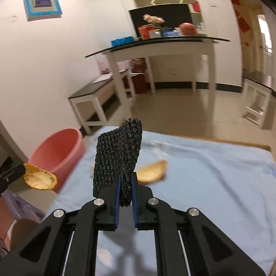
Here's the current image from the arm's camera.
Of the blue cloth @ (212, 180) and the orange peel @ (40, 177), nearest the camera position is the orange peel.
From the lens, pixel (77, 192) is about 25.0 centimetres away.
The photo places pixel (216, 92) at a depth of 157.2 centimetres.
Looking through the camera, pixel (31, 202) is about 73.4 centimetres away.
